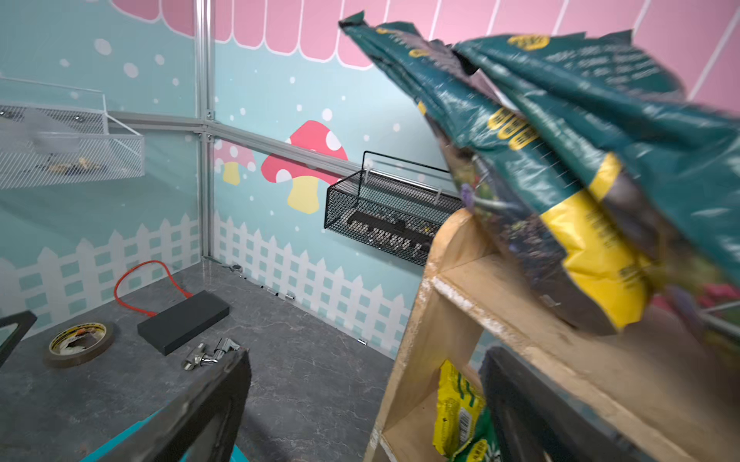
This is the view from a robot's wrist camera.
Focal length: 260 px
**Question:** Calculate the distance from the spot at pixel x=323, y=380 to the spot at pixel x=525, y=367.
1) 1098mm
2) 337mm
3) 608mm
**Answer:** 3

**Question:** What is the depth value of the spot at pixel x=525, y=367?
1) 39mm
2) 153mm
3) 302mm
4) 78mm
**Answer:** 4

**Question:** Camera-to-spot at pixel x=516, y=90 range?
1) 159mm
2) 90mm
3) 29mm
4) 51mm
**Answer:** 1

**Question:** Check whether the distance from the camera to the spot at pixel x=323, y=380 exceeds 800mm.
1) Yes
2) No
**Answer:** 2

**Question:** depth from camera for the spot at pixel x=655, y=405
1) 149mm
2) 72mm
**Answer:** 1

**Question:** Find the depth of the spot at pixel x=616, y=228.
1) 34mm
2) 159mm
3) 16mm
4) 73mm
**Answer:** 2

